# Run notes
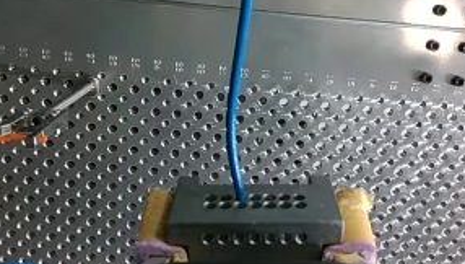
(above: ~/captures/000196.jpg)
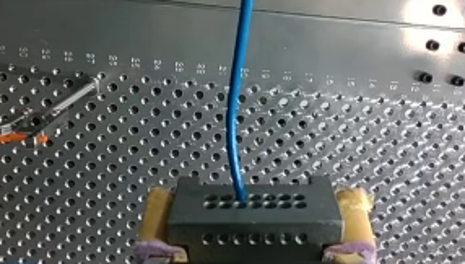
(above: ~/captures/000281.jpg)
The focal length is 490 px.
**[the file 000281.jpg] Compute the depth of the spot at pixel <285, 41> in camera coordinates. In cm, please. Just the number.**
44.1

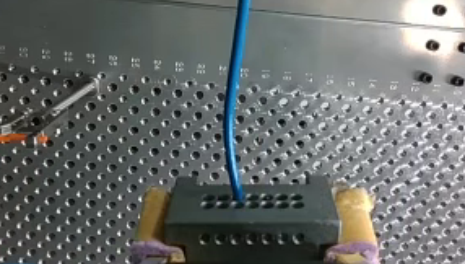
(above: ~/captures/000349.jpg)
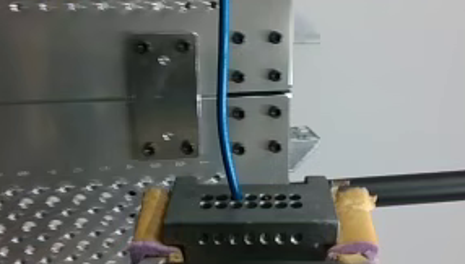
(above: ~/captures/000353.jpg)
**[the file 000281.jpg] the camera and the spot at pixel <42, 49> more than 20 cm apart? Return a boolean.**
true

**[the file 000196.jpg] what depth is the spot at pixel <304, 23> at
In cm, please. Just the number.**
43.6

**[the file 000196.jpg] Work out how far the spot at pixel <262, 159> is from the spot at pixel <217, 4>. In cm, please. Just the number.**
15.1

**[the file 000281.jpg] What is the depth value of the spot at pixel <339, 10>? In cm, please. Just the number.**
43.1

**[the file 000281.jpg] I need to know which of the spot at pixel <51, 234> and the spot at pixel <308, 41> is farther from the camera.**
spot at pixel <51, 234>

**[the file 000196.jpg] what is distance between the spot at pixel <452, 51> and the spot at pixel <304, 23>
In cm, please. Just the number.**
13.8

